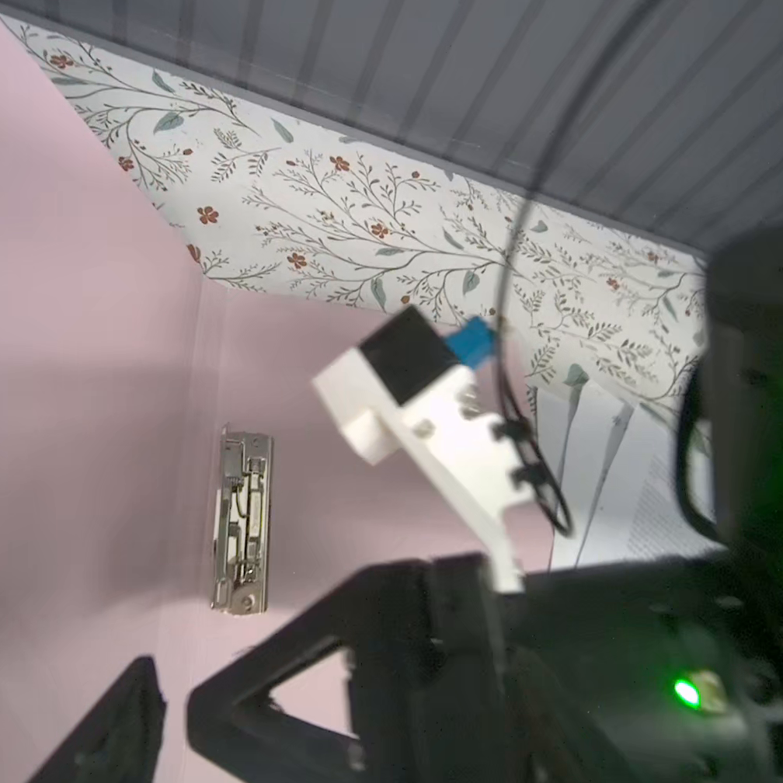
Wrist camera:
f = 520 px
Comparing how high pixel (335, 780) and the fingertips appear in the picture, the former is lower.
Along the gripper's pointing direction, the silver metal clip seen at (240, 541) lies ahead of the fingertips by 162 mm.
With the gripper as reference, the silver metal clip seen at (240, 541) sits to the left.
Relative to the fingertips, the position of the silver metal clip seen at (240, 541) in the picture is higher.
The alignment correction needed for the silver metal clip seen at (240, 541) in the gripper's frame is 47 mm to the left and 114 mm down.
